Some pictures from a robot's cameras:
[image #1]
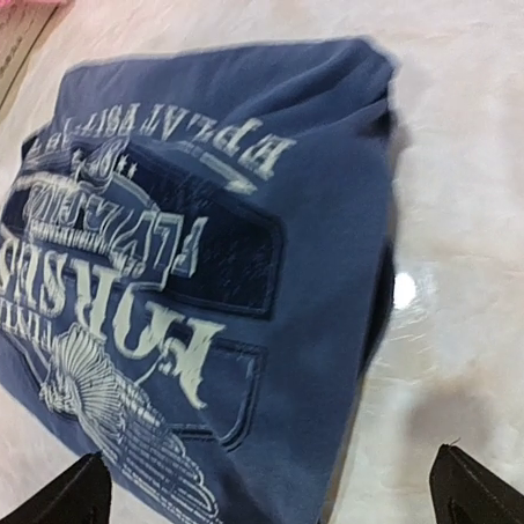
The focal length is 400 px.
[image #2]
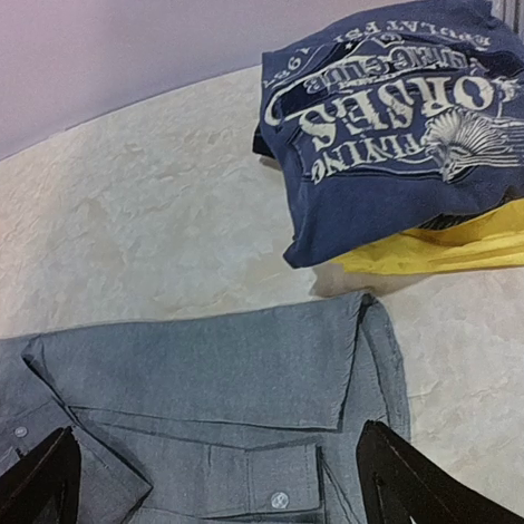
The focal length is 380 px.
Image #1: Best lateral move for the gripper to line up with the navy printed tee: left.
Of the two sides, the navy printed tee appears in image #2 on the right.
